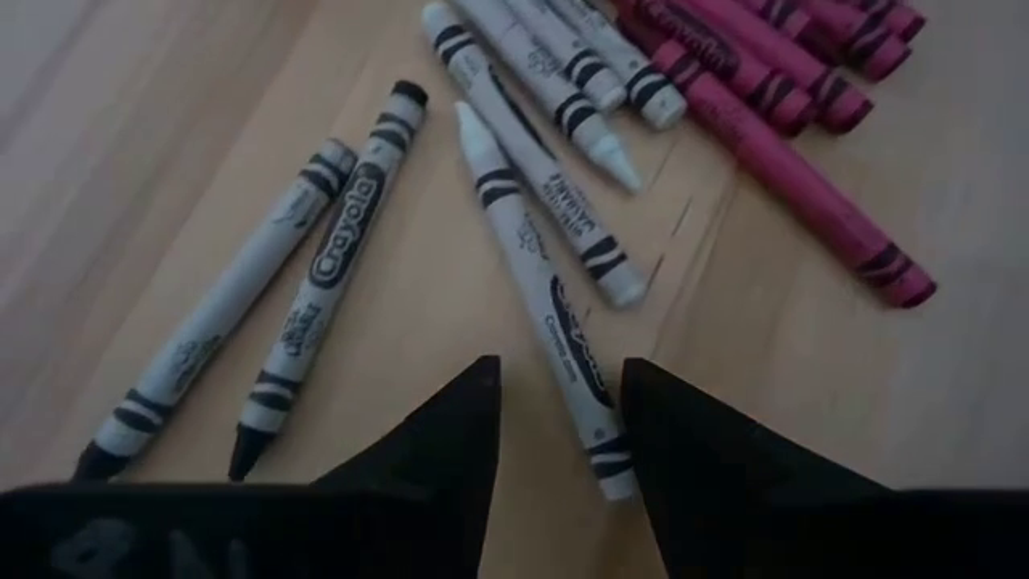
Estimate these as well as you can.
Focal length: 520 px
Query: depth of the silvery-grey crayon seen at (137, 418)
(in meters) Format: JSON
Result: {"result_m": 0.102}
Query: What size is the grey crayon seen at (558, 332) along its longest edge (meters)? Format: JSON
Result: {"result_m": 0.090}
